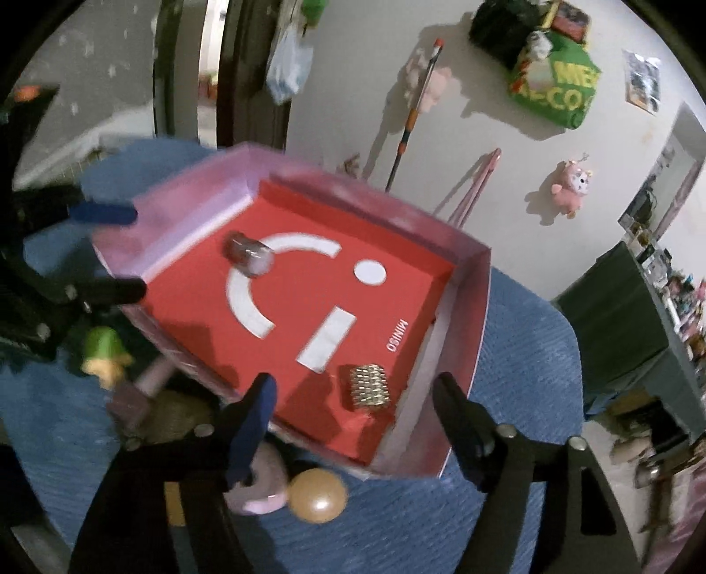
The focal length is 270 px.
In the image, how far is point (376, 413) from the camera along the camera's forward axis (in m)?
0.192

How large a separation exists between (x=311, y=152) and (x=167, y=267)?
1369mm

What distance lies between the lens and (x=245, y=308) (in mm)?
223

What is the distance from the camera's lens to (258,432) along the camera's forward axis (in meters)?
0.085

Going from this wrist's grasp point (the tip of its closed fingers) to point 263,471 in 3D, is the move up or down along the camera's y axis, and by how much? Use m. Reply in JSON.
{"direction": "down", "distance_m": 0.062}

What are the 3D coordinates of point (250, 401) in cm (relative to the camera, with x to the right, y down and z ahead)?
(-3.6, 3.3, 8.5)

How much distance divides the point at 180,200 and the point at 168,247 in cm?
5.3

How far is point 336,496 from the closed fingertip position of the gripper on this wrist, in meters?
0.085

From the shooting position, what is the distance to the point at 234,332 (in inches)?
8.16

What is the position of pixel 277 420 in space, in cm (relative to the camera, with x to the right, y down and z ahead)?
(-5.3, 7.9, 17.1)

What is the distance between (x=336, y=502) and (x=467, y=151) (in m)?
1.272

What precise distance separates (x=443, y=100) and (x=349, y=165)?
22.95 inches

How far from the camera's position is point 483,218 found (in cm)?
116.0

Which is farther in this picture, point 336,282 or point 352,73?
point 352,73

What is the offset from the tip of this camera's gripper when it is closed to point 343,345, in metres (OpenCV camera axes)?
(-0.010, -0.004, 0.093)

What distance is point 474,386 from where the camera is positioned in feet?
0.743

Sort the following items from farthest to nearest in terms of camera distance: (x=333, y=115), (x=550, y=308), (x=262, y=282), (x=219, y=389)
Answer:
1. (x=333, y=115)
2. (x=550, y=308)
3. (x=262, y=282)
4. (x=219, y=389)

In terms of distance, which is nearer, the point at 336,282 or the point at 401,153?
the point at 336,282

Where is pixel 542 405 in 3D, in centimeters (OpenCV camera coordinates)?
(20.4, 10.8, 22.7)

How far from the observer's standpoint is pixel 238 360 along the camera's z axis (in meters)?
0.194

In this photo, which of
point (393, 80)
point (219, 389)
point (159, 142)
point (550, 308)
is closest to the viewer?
point (219, 389)

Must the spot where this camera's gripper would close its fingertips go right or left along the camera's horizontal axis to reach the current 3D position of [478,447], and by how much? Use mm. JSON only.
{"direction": "right", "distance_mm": 35}

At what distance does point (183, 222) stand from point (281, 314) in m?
0.169

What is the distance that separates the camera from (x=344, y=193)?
0.274m

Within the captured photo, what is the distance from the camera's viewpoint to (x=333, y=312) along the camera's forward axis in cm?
24.1

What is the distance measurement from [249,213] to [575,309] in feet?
4.899

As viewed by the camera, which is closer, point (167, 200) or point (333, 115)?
point (167, 200)
